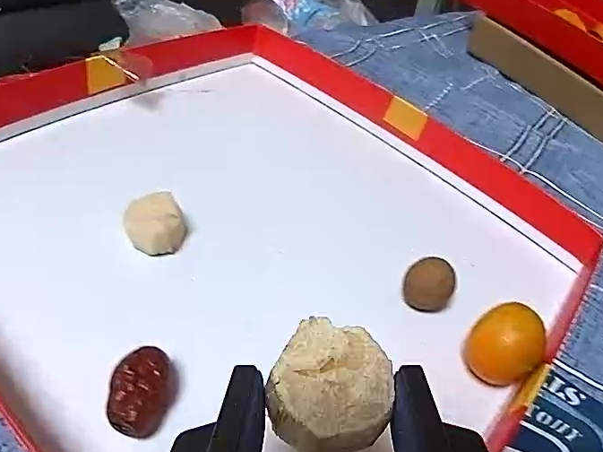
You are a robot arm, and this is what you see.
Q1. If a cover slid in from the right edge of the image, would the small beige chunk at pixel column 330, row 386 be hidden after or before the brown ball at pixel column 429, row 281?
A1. after

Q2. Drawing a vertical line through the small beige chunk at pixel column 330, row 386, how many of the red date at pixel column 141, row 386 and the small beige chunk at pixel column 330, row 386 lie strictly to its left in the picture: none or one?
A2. one

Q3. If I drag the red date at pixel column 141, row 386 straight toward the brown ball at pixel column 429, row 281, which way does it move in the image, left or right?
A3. right

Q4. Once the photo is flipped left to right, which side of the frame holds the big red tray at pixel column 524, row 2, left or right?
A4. left

